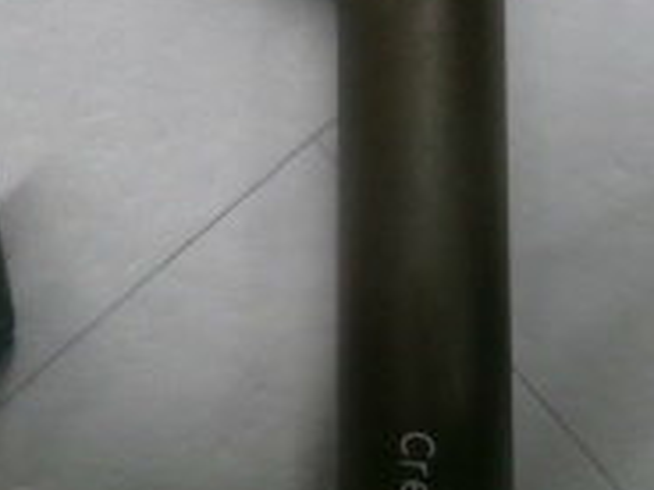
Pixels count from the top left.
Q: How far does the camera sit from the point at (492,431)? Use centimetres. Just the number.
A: 7
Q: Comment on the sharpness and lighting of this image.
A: The image is soft and slightly blurry, with dim, greyish lighting.
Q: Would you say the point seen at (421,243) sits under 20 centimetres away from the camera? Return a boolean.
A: true
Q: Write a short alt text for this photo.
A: A dark, smooth bar with pale lettering against a light grey tiled surface.
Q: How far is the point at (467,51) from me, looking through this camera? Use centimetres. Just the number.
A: 8
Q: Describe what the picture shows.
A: A dark, smooth, upright bar-like object with partly visible light lettering stands out against a pale grey surface crossed by thin dark lines, with a bit of something dark at the left edge.
